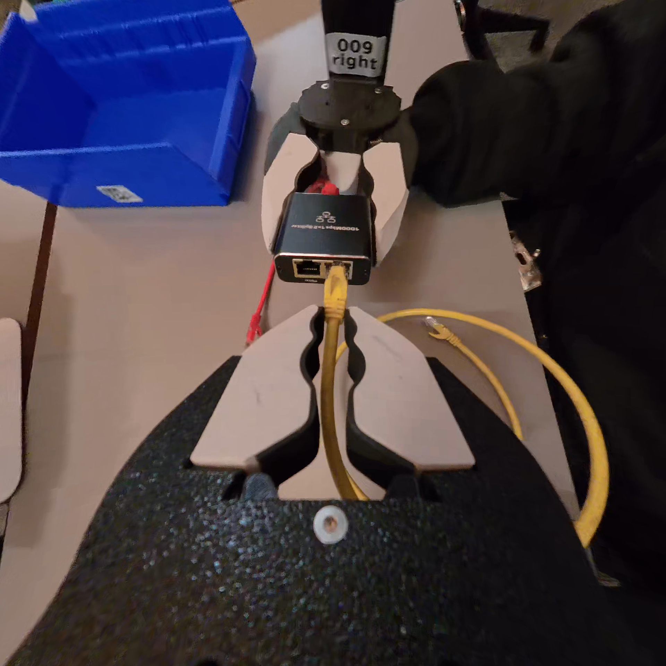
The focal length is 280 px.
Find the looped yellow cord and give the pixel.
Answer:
[579, 397]

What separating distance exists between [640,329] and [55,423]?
58.5 centimetres

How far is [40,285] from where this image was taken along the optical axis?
1.256ft

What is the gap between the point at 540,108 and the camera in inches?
9.61

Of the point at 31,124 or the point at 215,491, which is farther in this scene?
the point at 31,124

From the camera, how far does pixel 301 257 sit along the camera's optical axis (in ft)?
0.490

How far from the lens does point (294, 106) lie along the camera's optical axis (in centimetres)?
21.0

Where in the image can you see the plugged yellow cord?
(333, 360)

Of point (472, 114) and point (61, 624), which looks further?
point (472, 114)

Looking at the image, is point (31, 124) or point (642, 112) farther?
point (31, 124)

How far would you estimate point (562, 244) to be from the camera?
0.987ft

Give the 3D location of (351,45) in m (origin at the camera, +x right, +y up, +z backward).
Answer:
(0.012, 0.191, -0.186)

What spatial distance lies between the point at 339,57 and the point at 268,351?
0.223 metres

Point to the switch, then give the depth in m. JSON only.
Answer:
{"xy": [322, 234], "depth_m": 0.158}

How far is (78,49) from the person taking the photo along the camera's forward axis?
1.217 feet

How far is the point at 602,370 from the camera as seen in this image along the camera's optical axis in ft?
0.802

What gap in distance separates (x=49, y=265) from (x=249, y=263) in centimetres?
29.8

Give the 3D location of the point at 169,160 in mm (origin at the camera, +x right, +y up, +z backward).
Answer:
(-162, 170, -275)

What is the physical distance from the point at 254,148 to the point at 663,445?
0.516 m

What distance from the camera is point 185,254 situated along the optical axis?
13.85 inches

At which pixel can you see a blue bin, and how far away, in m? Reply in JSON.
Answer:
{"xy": [118, 108], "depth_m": 0.427}
